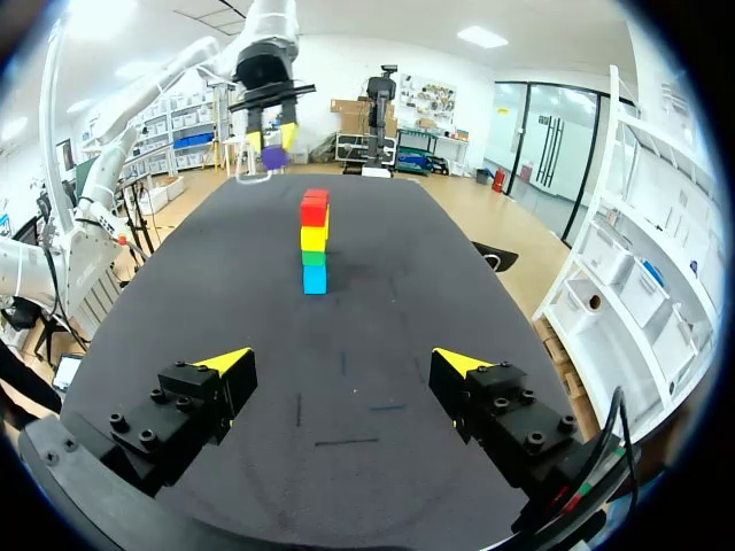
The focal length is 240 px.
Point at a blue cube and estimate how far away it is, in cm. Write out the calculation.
Location: (315, 274)
Edges: (315, 265), (315, 294)
Size in pixels = 294 - 265 = 29 px
Physical size ~ 4.0 cm
Distance from the camera = focal length * physical size / size in pixels = 240 * 4.0 / 29 = 33.1 cm
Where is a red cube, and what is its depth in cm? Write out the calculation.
Location: (312, 206)
Edges: (314, 196), (314, 226)
Size in pixels = 226 - 196 = 30 px
Physical size ~ 3.9 cm
Distance from the camera = focal length * physical size / size in pixels = 240 * 3.9 / 30 = 31.2 cm
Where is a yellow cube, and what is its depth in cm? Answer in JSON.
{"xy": [312, 235], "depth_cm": 30.2}
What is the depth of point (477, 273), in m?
0.40
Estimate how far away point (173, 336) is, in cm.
24.1
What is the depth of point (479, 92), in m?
3.70
